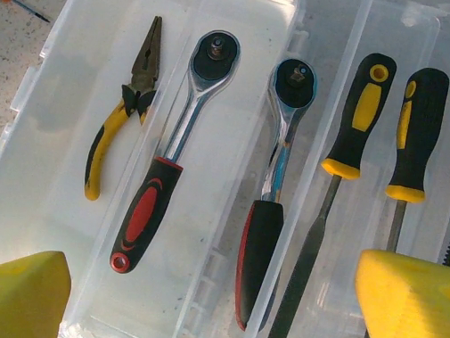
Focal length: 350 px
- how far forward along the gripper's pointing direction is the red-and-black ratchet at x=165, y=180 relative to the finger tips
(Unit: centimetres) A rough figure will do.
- Approximately 9cm.
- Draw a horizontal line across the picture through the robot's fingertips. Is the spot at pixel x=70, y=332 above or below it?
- Below.
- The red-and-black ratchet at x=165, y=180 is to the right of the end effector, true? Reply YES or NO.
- NO
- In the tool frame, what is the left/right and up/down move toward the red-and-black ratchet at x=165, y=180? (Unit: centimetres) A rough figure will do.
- Left by 2cm; down by 3cm.
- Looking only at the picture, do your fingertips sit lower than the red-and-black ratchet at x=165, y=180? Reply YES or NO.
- YES.
